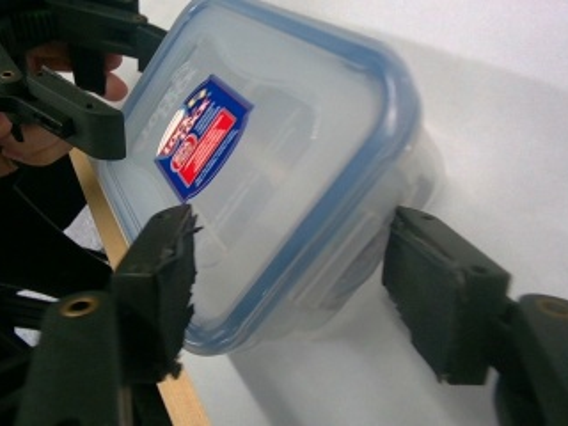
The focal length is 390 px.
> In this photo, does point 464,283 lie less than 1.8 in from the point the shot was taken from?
Nope.
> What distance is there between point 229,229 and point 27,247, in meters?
Close to 0.444 m.
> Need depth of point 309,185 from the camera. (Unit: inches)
Point 309,185 sits about 3.7 in away.
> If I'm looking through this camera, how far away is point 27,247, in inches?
Approximately 17.0 in.
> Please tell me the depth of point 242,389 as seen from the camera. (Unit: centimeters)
About 14.4 cm from the camera.
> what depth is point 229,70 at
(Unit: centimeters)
Its depth is about 12.8 cm.
